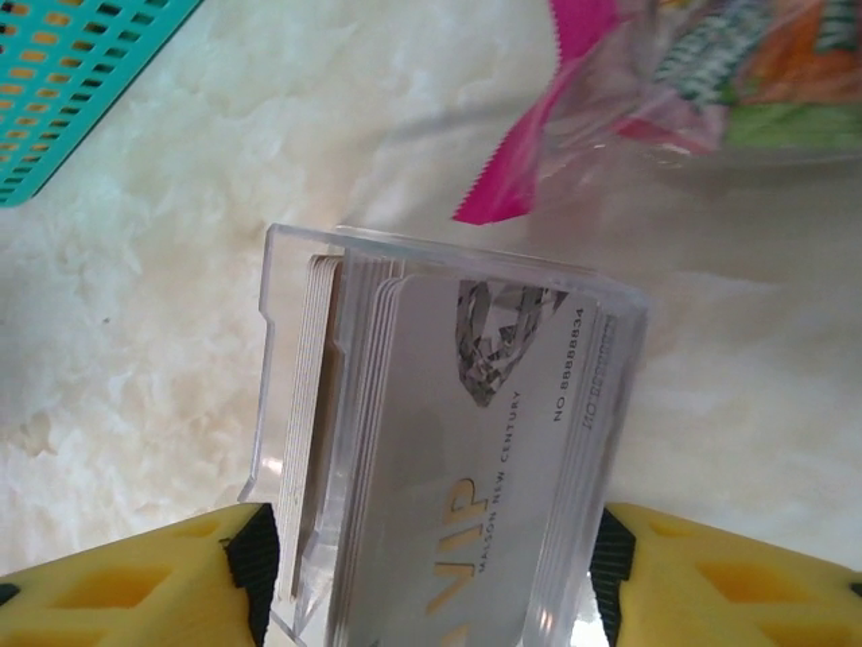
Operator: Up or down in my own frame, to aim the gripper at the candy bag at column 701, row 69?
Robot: The gripper should go up.
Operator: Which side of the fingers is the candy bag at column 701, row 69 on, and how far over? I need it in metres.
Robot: About 0.05 m right, I think.
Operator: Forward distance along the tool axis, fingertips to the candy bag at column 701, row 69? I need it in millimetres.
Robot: About 50 mm along the axis.
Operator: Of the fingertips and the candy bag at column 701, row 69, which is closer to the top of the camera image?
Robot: The candy bag at column 701, row 69 is closer to the top edge than the fingertips.
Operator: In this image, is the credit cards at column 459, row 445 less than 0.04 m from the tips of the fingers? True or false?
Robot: true
